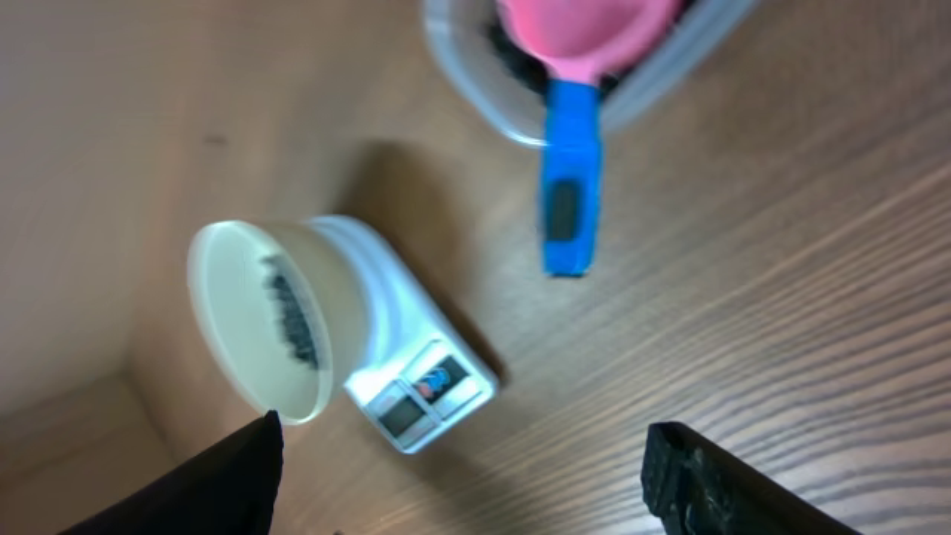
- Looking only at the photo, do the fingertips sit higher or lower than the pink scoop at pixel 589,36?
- The fingertips are lower in the photo.
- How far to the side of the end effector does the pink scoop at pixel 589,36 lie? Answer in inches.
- 2.0 in to the right, approximately.
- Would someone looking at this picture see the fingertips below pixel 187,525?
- No.
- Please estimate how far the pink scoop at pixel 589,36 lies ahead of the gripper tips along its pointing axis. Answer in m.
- 0.157 m.
